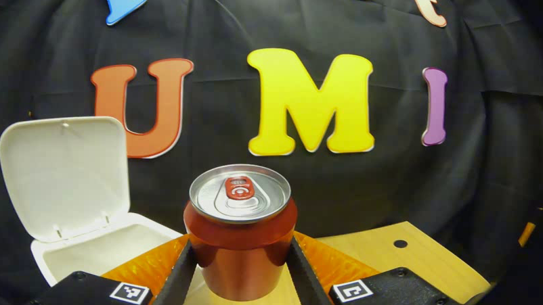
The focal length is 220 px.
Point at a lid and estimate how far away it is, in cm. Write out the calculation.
Pixel: (238, 192)
Edges: (189, 194), (290, 194)
Size in pixels = 290 − 189 = 101 px
True size ≈ 5.1 cm
Distance from the camera = focal length × true size ÷ size in pixels = 220 × 5.1 ÷ 101 = 11.1 cm
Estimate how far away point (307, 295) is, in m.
0.075
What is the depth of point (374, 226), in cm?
58.8
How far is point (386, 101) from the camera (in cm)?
48.3
